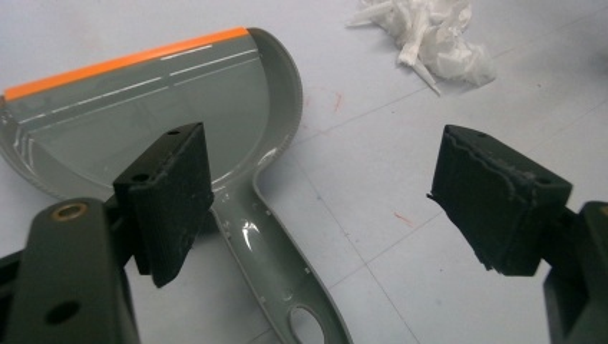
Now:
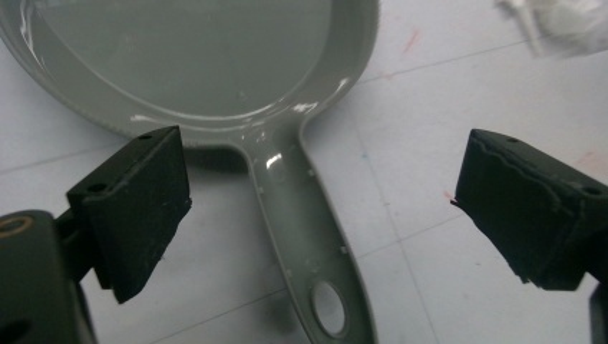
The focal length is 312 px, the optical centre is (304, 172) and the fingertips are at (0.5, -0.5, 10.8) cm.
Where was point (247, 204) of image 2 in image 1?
[223, 259]
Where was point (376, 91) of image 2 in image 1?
[317, 144]
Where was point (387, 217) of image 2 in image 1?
[350, 245]
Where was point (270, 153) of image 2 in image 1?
[234, 207]
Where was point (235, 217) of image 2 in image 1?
[215, 272]
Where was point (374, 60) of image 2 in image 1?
[311, 122]
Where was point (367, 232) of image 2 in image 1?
[335, 262]
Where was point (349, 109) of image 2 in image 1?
[298, 163]
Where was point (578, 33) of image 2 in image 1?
[462, 74]
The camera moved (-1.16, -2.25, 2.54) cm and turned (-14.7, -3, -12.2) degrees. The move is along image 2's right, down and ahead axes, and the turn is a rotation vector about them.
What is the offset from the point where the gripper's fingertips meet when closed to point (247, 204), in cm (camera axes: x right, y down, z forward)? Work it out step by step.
Same point in image 1: (223, 259)
Lens distortion: small
With the camera's turn undone = (223, 259) rotated by (14.7, 3, 12.2) degrees = (235, 160)
Parallax in y = 160 − 204 = -44 px
Pixels from centre = 160 − 172 = -12 px
Depth = (focal length × move down − pixels from centre × move ahead) ÷ parallax = (312 × (-2.25) − (-12) × 2.54) ÷ (-44) = (-702 − (-30.48)) ÷ (-44) = -671.52 ÷ (-44) = 15.3 cm
Right of the camera = (x − centre x) × depth ÷ focal length = (247 − 304) × 15.3 ÷ 312 = -2.8 cm
Down from the camera = (y − centre y) × depth ÷ focal length = (204 − 172) × 15.3 ÷ 312 = 1.6 cm
Offset = (right, down, depth) − fingertips = (-2.8, 1.6, 15.3) − (0.5, -0.5, 10.8) = (-3.3, 2.1, 4.5) cm
Would the fingertips close on that exact spot? no
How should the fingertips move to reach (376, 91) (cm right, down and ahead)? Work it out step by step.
Same point in image 1: (317, 144)
Lens distortion: small
With the camera's turn undone = (317, 144) rotated by (14.7, 3, 12.2) degrees = (349, 65)
Parallax in x = 349 − 376 = -27 px
Pixels from centre = 349 − 304 = 45 px
Depth = (focal length × move right − pixels from centre × move ahead) ÷ parallax = (312 × (-1.16) − 45 × 2.54) ÷ (-27) = (-361.92 − 114.3) ÷ (-27) = -476.22 ÷ (-27) = 17.6 cm
Right of the camera = (x − centre x) × depth ÷ focal length = (376 − 304) × 17.6 ÷ 312 = 4.1 cm
Down from the camera = (y − centre y) × depth ÷ focal length = (91 − 172) × 17.6 ÷ 312 = -4.6 cm
Offset = (right, down, depth) − fingertips = (4.1, -4.6, 17.6) − (0.5, -0.5, 10.8) = (3.6, -4.1, 6.8) cm
Would the fingertips close on that exact spot? no
